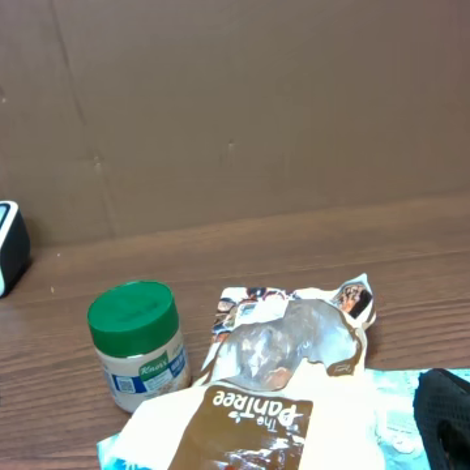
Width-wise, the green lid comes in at 0.062m.
